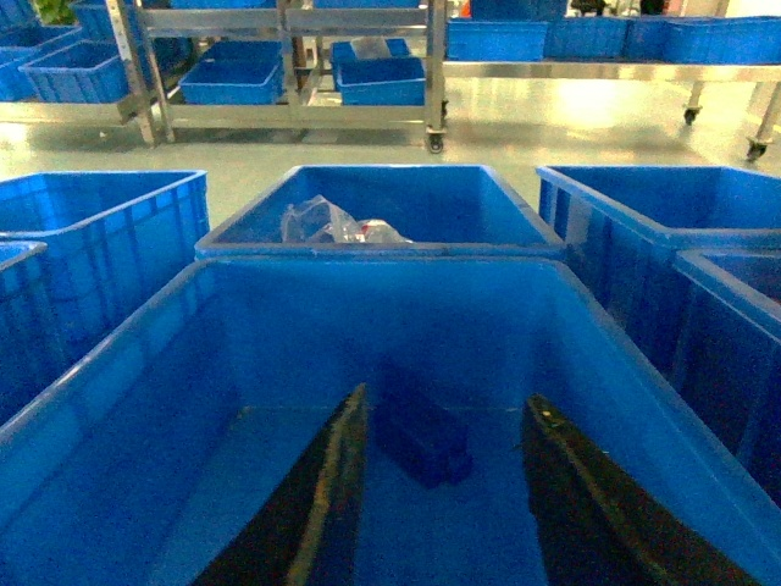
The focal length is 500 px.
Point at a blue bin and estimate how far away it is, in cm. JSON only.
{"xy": [465, 200], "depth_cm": 86.7}
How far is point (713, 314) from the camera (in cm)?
38.7
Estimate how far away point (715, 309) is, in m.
0.383
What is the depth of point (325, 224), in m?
0.654
